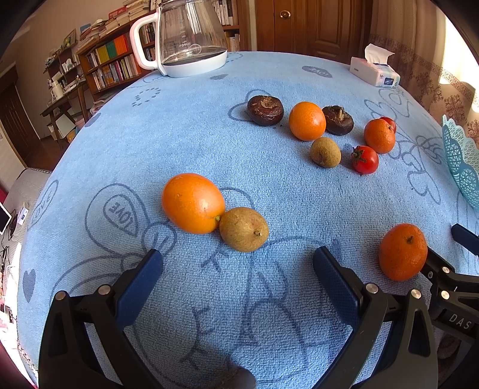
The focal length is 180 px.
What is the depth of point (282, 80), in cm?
25.6
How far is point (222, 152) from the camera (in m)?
0.162
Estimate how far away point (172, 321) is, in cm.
8.3
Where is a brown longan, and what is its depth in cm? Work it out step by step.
Pixel: (244, 229)
Endpoints: (222, 216), (264, 242)
Size in the image = √((264 − 222)² + (242 − 216)²) = 49 px
Real size ≈ 2.8 cm
Depth = focal length × real size ÷ size in the image = 180 × 2.8 ÷ 49 = 10.3 cm
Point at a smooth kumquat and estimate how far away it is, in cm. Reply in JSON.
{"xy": [193, 203], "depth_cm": 10.0}
